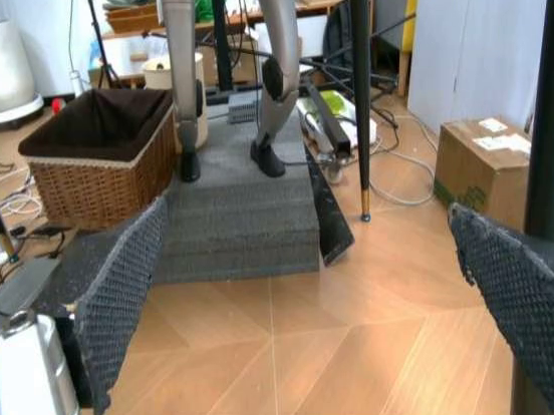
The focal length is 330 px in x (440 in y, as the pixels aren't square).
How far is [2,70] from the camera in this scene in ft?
6.852

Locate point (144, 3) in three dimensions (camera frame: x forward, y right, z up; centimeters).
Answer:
(211.6, -88.9, 102.3)

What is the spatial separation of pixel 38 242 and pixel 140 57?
1297 mm

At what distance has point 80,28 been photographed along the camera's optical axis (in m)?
2.369

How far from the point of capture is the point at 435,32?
1.530 m

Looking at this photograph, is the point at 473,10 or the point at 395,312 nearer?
the point at 395,312

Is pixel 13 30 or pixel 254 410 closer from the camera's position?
pixel 254 410

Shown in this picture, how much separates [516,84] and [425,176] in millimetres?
386

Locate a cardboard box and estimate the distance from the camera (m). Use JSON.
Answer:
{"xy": [485, 157], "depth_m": 0.962}

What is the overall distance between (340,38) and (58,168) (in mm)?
1916

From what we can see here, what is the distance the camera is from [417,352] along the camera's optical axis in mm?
771

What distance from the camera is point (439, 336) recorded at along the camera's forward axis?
79.8 cm

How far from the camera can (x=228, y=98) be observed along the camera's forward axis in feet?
6.022

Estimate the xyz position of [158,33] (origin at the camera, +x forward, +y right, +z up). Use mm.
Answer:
(2066, -774, 849)

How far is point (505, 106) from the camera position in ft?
3.764

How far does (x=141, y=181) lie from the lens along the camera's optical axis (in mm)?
988

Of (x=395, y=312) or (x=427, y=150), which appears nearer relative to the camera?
(x=395, y=312)

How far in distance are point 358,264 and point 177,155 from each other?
2.702ft
